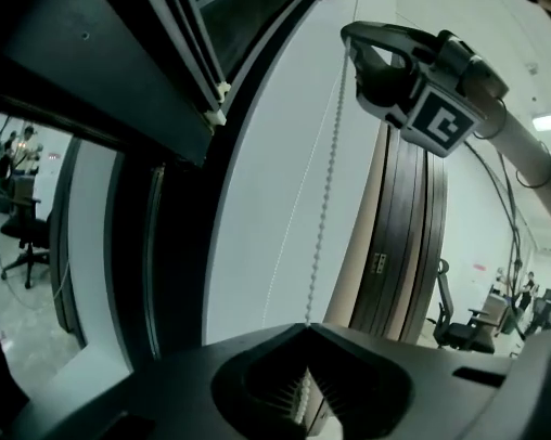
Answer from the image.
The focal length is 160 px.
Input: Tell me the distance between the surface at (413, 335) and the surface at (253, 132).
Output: Approximately 101.2 centimeters.
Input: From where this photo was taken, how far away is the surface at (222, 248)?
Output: Approximately 27.9 centimeters.
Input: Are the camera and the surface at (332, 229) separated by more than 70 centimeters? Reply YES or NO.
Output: NO.
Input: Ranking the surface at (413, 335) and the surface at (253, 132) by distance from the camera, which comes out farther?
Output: The surface at (413, 335).
